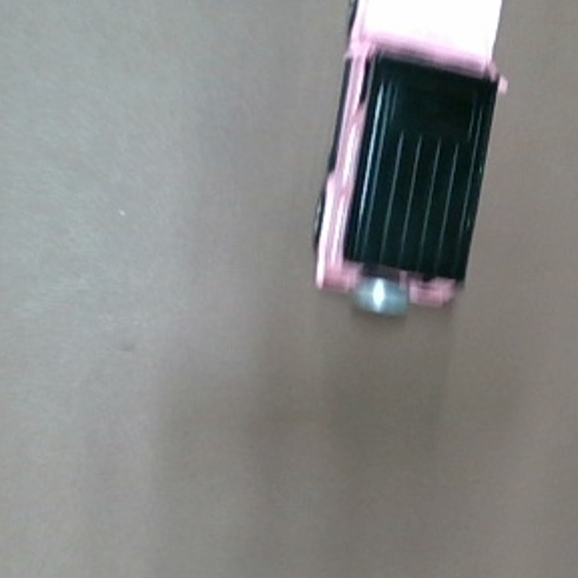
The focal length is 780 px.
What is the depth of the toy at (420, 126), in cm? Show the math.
Actual span: about 4.9 cm
Edge pixels: (338, 113), (488, 137)
Span in pixels = sqrt((488 - 338)^2 + (137 - 113)^2) = 152 px
Distance from the camera = focal length * actual span / span in pixels = 780 * 4.9 / 152 = 25.1 cm
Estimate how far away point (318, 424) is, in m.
0.305
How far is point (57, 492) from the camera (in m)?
0.288
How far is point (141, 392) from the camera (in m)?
0.290
